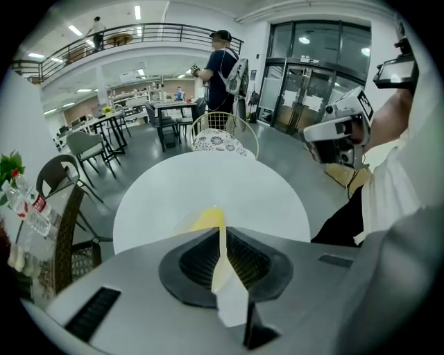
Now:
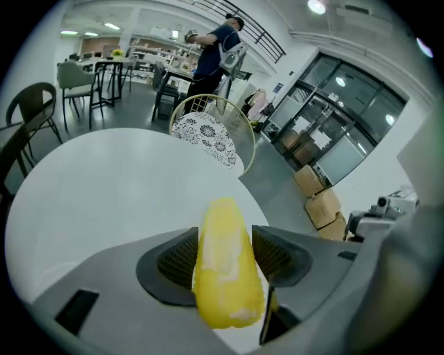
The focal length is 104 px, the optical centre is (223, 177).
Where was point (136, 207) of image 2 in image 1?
[210, 184]
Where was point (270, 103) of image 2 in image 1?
[253, 92]
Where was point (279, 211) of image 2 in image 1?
[303, 183]
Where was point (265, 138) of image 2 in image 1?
[263, 124]
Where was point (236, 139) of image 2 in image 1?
[239, 137]
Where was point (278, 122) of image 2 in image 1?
[268, 105]
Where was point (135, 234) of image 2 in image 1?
[215, 193]
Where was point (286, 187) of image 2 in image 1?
[302, 160]
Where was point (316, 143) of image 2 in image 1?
[311, 108]
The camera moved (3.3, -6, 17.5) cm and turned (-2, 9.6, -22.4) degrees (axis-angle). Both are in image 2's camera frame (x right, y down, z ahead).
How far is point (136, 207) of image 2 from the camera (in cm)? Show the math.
Match in image 1: (210, 184)
Lens distortion: too large to triangulate
Estimated depth ≈ 12.3 cm
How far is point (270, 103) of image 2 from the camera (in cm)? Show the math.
Match in image 1: (253, 92)
Lens distortion: too large to triangulate
Estimated depth ≈ 317.6 cm
